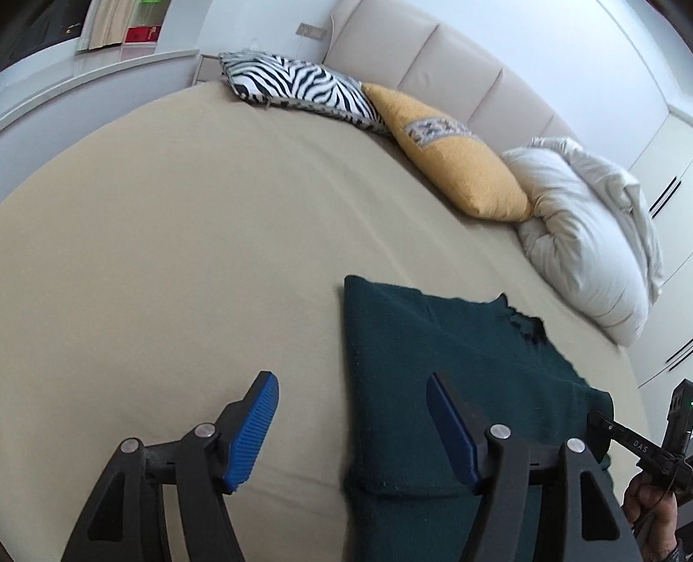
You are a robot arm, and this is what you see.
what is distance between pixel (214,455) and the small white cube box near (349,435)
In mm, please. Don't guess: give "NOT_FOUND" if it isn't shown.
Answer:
NOT_FOUND
Is there a zebra-striped cushion in this image? Answer yes or no.
Answer:
yes
Do you see a padded cream headboard anywhere? Answer yes or no.
Answer:
yes
